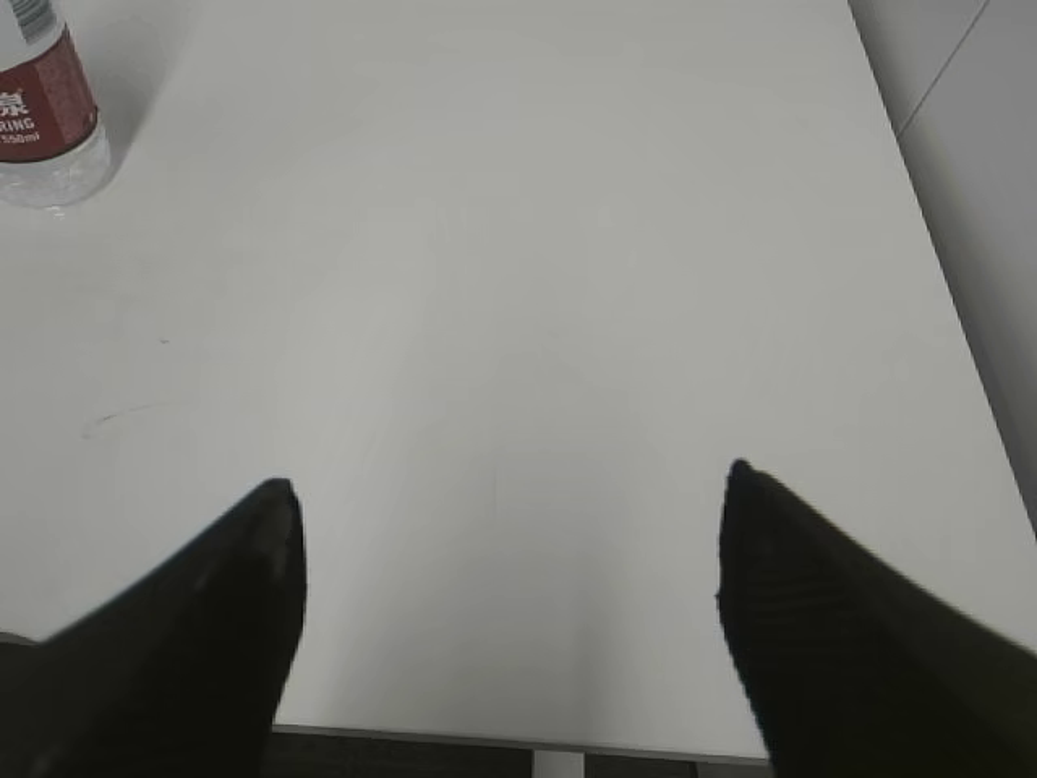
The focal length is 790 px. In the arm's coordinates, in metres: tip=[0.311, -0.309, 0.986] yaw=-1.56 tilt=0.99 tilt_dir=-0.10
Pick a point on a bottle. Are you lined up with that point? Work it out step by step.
Bottle: pixel (55, 154)
Where the gripper would land if lowered vertically: (414, 726)
Offset right in the picture ≈ -0.186 m
Offset up in the picture ≈ 0.250 m
Picture right, in the arm's axes = (cos(yaw), sin(yaw)) = (cos(-1.56), sin(-1.56)) = (0.011, -1.000)
Picture up, in the arm's axes = (-sin(yaw), cos(yaw)) = (1.000, 0.011)
Move = offset right × picture right + offset up × picture up = -0.186 × (0.011, -1.000) + 0.250 × (1.000, 0.011) = (0.248, 0.189) m
Target = tip + move = (0.311, -0.309) + (0.248, 0.189) = (0.559, -0.120) m
Length of the move = √(0.248² + 0.189²) = 0.312 m
Lined up (within 0.02 m)? 0.312 ≥ 0.02, so no
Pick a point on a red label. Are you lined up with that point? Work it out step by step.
Red label: pixel (49, 112)
Where the gripper would land if lowered vertically: (414, 726)
Offset right in the picture ≈ -0.184 m
Offset up in the picture ≈ 0.255 m
Picture right, in the arm's axes = (cos(yaw), sin(yaw)) = (cos(-1.56), sin(-1.56)) = (0.011, -1.000)
Picture up, in the arm's axes = (-sin(yaw), cos(yaw)) = (1.000, 0.011)
Move = offset right × picture right + offset up × picture up = -0.184 × (0.011, -1.000) + 0.255 × (1.000, 0.011) = (0.253, 0.187) m
Target = tip + move = (0.311, -0.309) + (0.253, 0.187) = (0.564, -0.122) m
Length of the move = √(0.253² + 0.187²) = 0.315 m
Lined up (within 0.02 m)? 0.315 ≥ 0.02, so no
